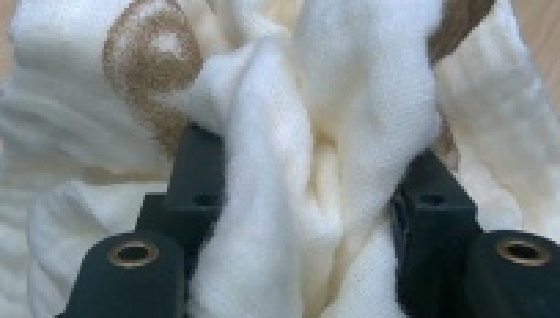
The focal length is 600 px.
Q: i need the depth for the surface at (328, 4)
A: 0.10 meters
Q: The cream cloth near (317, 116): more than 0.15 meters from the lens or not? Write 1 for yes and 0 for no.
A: 0
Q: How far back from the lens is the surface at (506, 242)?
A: 0.08 meters
